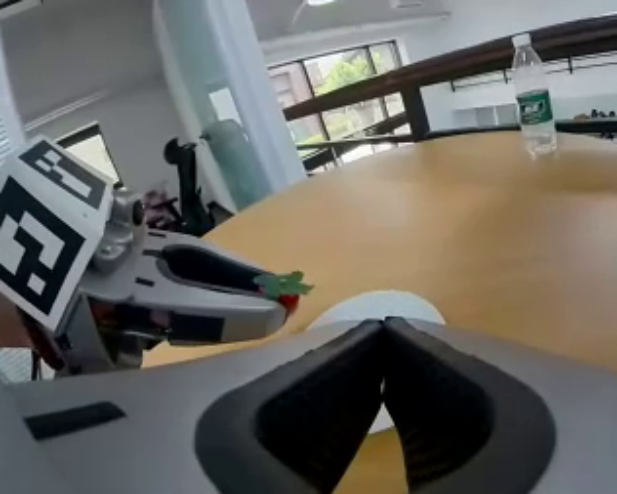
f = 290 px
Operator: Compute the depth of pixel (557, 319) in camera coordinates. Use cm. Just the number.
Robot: 19.3
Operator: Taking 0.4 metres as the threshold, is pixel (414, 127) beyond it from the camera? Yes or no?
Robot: yes
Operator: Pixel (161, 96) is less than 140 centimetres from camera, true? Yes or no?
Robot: no
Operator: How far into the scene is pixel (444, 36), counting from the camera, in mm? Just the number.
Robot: 5152
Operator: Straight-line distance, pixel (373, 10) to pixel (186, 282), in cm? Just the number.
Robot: 590.7
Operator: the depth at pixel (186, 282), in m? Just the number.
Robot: 0.196
